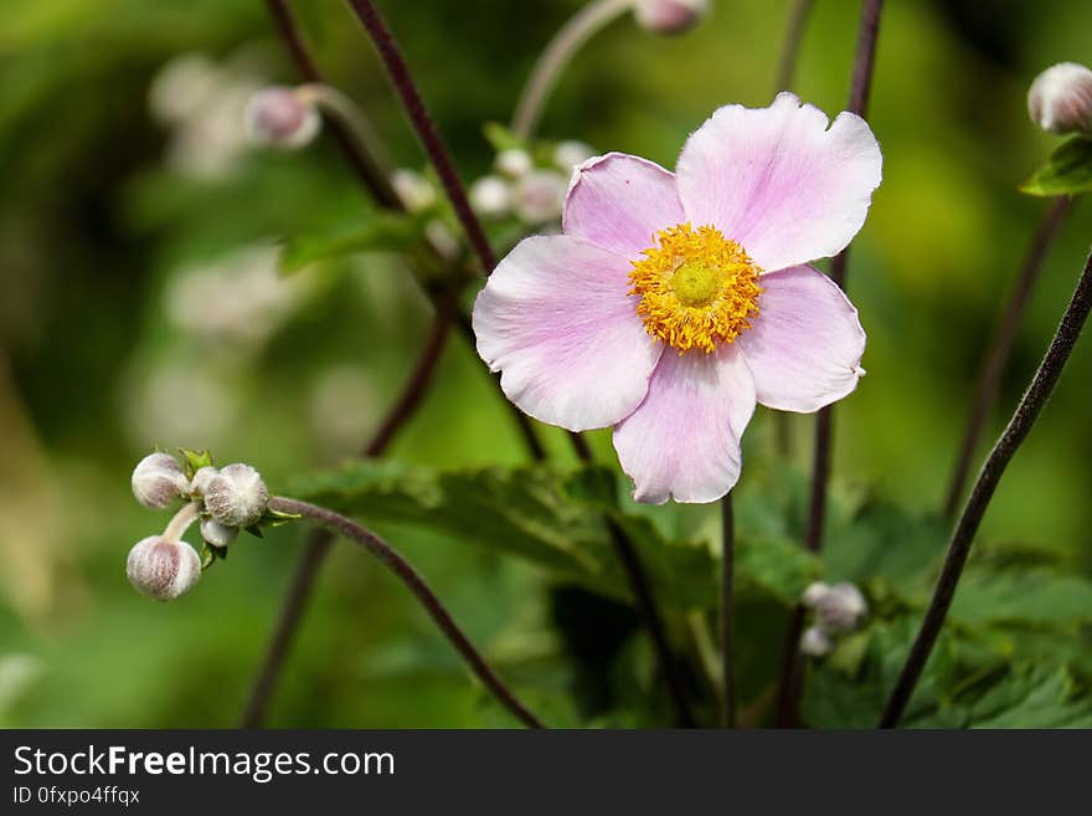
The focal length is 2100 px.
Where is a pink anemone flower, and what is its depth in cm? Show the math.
Position in the image: (690, 294)
Opposite edges: (545, 421), (869, 131)
Span in pixels = sqrt((869 - 545)^2 + (421 - 131)^2) = 435 px
True span: about 6.3 cm
Depth = focal length * true span / span in pixels = 2100 * 6.3 / 435 = 30.4 cm
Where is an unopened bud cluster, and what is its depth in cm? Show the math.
Position in the image: (201, 504)
Opposite edges: (134, 586), (237, 463)
Span in pixels = sqrt((237 - 134)^2 + (586 - 463)^2) = 160 px
True span: about 2.3 cm
Depth = focal length * true span / span in pixels = 2100 * 2.3 / 160 = 30.2 cm
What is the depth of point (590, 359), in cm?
30.9
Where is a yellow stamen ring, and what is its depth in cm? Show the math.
Position in the image: (695, 288)
Opposite edges: (643, 252), (750, 326)
Span in pixels = sqrt((750 - 643)^2 + (326 - 252)^2) = 130 px
True span: about 1.9 cm
Depth = focal length * true span / span in pixels = 2100 * 1.9 / 130 = 30.7 cm
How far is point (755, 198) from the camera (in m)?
0.307
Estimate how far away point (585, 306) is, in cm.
31.1
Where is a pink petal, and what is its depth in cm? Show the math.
Position in the image: (781, 180)
Opposite edges: (676, 173), (877, 185)
Span in pixels = sqrt((877 - 676)^2 + (185 - 173)^2) = 201 px
True span: about 2.9 cm
Depth = focal length * true span / span in pixels = 2100 * 2.9 / 201 = 30.3 cm
